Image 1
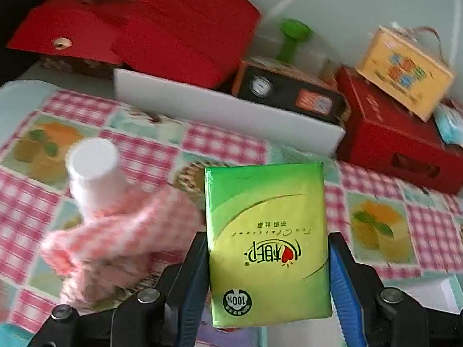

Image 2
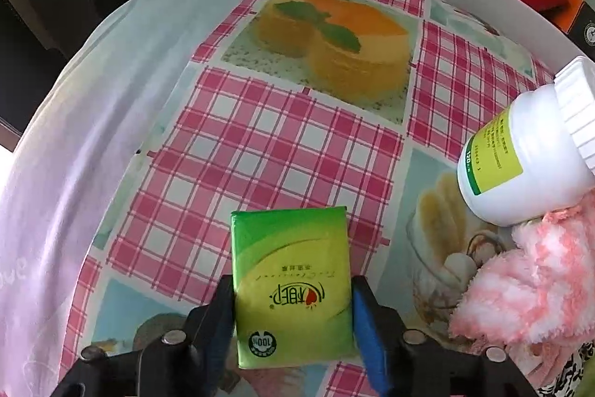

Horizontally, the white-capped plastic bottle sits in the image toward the right.
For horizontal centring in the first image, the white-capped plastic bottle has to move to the right.
